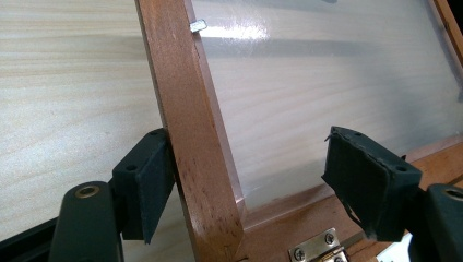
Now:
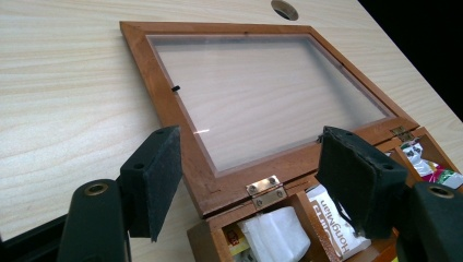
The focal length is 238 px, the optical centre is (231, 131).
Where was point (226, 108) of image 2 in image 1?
[249, 111]
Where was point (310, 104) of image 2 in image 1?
[354, 109]
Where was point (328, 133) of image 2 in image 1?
on the gripper
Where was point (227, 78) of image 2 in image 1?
[251, 70]
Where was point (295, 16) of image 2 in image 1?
out of view
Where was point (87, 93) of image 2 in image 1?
[57, 82]
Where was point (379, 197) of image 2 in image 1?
on the gripper
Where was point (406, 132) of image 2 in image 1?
out of view
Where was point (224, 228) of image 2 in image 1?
out of view
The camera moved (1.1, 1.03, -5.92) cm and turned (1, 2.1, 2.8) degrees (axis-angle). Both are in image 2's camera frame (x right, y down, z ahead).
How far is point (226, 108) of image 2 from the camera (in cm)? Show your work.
Match in image 1: (249, 111)
Lens distortion: small
Corrected for the turn = (249, 111) rotated by (-1, -2.1, -2.8) degrees = (239, 115)
Disparity in x = 239 − 226 = 13 px
Pixels from centre = 239 − 231 = 8 px
Depth = (focal length × move right − pixels from centre × move ahead) ÷ disparity = (238 × 1.1 − 8 × (-5.92)) ÷ 13 = (261.8 − (-47.36)) ÷ 13 = 309.16 ÷ 13 = 23.8 cm
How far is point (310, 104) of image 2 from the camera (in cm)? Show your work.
Match in image 1: (354, 109)
Lens distortion: small
Corrected for the turn = (354, 109) rotated by (-1, -2.1, -2.8) degrees = (342, 108)
Disparity in x = 342 − 310 = 32 px
Pixels from centre = 342 − 231 = 111 px
Depth = (focal length × move right − pixels from centre × move ahead) ÷ disparity = (238 × 1.1 − 111 × (-5.92)) ÷ 32 = (261.8 − (-657.12)) ÷ 32 = 918.92 ÷ 32 = 28.7 cm
